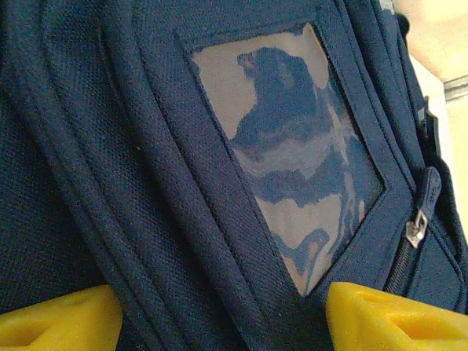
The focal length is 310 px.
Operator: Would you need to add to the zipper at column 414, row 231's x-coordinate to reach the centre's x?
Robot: no
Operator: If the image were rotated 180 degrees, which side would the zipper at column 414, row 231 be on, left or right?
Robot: left
